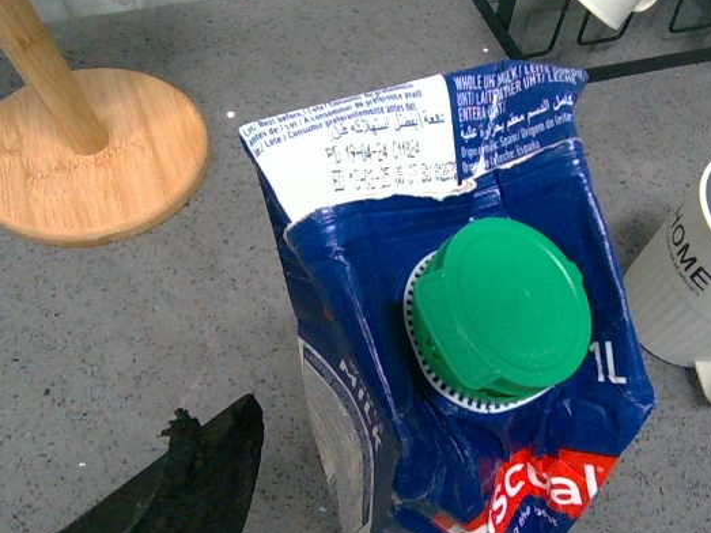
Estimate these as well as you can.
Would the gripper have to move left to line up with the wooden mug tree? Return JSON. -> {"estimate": true}
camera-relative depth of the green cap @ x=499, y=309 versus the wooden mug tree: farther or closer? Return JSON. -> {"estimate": "closer"}
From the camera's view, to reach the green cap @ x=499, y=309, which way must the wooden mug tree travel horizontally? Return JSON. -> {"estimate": "right"}
